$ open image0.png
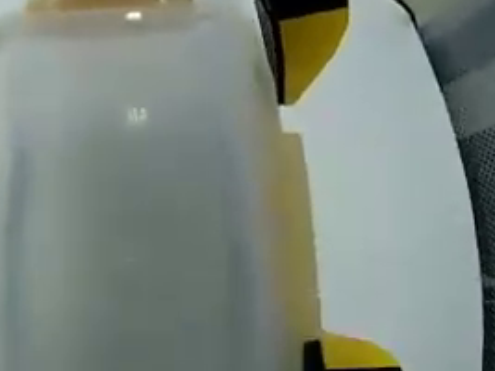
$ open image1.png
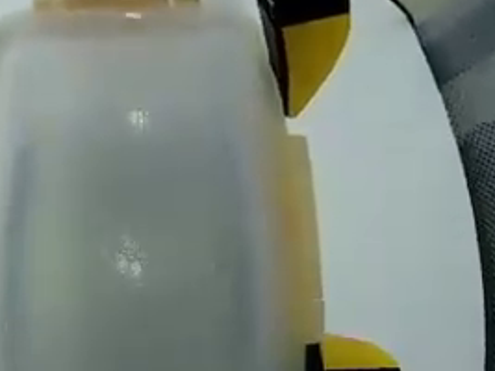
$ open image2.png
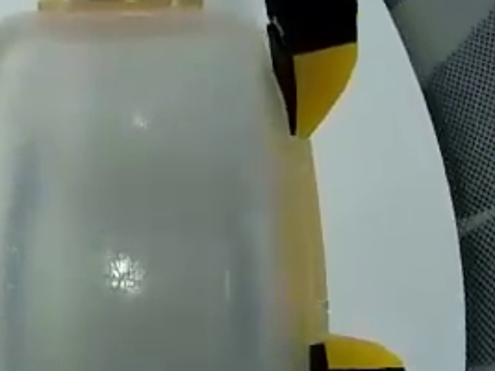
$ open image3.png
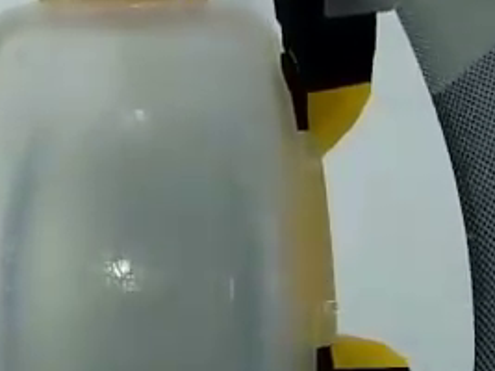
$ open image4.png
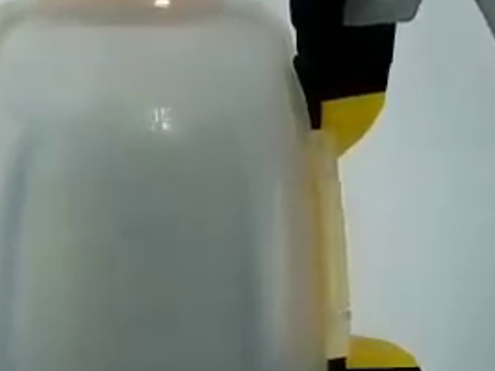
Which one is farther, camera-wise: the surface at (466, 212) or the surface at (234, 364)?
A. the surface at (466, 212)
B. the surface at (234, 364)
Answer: A. the surface at (466, 212)
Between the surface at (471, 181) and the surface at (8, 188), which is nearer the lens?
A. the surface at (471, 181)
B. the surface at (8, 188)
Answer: B. the surface at (8, 188)
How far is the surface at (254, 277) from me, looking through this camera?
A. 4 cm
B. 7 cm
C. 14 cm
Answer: C. 14 cm
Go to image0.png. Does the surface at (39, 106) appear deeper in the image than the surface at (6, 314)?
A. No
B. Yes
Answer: B. Yes
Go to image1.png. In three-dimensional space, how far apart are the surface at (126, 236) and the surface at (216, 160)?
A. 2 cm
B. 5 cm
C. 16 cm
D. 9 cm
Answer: B. 5 cm
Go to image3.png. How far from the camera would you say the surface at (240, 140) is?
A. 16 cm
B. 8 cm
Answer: A. 16 cm
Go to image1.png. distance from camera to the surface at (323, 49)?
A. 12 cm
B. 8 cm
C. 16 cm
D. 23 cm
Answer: A. 12 cm
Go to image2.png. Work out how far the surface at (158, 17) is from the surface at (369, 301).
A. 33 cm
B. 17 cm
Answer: B. 17 cm
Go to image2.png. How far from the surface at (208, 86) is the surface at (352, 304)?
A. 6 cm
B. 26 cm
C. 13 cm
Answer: C. 13 cm
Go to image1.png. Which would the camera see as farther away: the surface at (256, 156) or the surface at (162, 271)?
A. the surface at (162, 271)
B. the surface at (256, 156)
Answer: B. the surface at (256, 156)
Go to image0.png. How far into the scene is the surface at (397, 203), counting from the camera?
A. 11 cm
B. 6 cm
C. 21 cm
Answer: C. 21 cm
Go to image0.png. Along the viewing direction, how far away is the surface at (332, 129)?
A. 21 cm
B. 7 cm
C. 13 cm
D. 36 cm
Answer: A. 21 cm
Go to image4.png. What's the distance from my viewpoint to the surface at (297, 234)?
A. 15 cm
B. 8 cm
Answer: A. 15 cm
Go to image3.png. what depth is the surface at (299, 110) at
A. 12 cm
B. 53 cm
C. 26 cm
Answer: A. 12 cm
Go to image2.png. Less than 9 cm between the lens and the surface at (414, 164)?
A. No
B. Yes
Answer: A. No
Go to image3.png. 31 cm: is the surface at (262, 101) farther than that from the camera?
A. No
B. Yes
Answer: A. No
